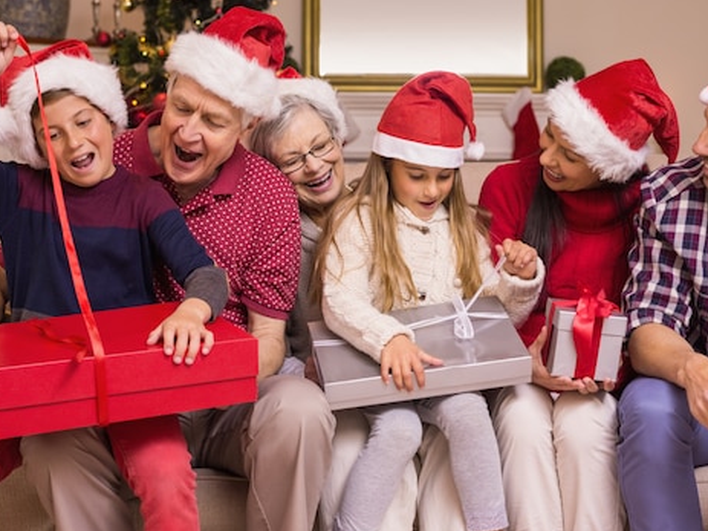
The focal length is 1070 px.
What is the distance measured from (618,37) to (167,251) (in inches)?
158

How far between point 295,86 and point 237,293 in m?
0.63

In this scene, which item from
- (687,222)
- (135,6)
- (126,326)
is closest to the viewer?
(126,326)

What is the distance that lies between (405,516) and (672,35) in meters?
4.08

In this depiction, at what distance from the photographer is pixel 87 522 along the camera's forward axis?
1.83 m

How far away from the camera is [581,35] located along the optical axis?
5.41 metres

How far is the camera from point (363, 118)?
17.3 ft

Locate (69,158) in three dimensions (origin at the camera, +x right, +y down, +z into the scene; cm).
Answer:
(-51, -19, 195)

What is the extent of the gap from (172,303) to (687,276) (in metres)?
1.01

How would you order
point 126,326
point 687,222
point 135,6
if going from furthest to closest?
point 135,6 → point 687,222 → point 126,326

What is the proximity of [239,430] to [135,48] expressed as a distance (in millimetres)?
3012

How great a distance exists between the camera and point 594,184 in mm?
2319

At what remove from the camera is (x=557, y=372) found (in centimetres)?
207

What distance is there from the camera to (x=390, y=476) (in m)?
2.00

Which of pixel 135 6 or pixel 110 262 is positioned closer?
pixel 110 262

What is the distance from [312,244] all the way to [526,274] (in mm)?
497

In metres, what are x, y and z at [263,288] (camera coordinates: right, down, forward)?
(-0.18, 0.05, 2.14)

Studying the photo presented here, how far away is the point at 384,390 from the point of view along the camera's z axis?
1994 millimetres

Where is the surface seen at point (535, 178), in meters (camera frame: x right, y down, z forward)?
(0.41, -0.20, 2.42)

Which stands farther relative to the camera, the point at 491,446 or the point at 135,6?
the point at 135,6

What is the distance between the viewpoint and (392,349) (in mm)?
1988

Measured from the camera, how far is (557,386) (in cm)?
211
